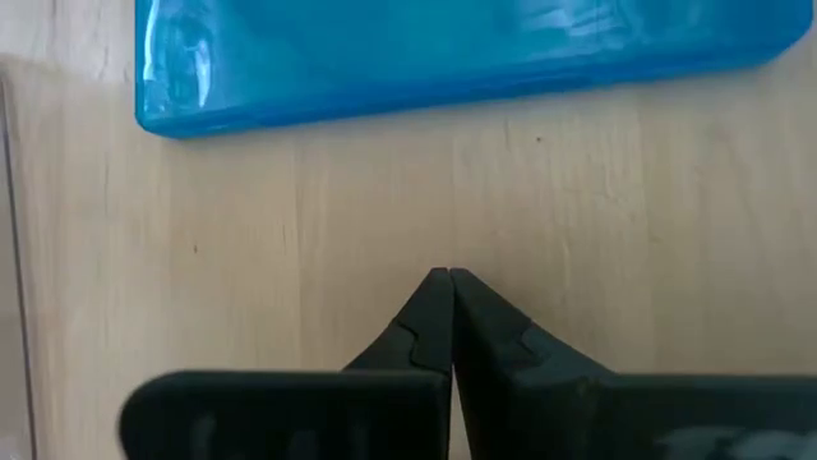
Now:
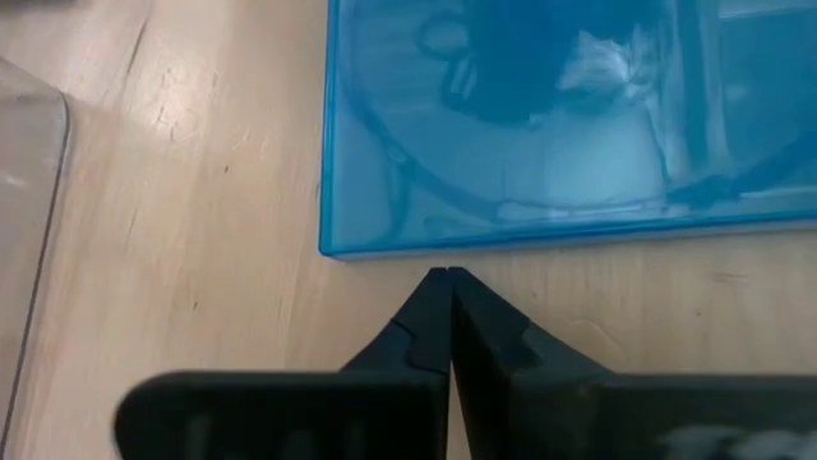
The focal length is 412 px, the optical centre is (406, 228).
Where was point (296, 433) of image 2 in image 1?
on the gripper
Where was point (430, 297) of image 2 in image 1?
on the gripper
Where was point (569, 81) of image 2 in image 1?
out of view
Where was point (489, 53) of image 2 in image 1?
out of view
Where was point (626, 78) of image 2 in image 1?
out of view
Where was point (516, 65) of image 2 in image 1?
out of view
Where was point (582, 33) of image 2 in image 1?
out of view
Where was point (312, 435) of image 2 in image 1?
on the gripper
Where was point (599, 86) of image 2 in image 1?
out of view
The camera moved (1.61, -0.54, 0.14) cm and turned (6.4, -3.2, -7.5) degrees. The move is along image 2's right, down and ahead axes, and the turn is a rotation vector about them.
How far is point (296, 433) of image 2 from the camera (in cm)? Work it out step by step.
In image 1: it moves with the camera, so can't triangulate
Depth by eye ~ 3.5 cm
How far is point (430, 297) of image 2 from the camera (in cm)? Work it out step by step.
In image 1: it moves with the camera, so can't triangulate
Depth by eye ~ 8.8 cm
